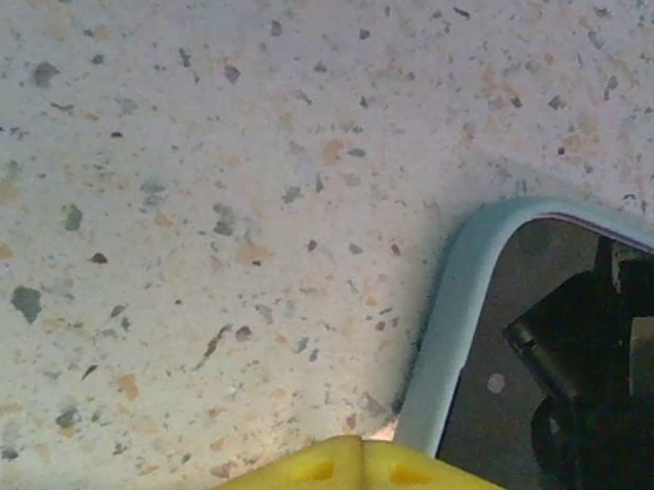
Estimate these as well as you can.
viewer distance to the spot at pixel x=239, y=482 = 3.0in
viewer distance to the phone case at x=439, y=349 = 3.9in
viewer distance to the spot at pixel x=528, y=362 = 4.2in
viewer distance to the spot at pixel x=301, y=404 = 3.8in
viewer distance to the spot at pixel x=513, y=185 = 4.4in
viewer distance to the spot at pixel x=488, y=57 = 4.2in
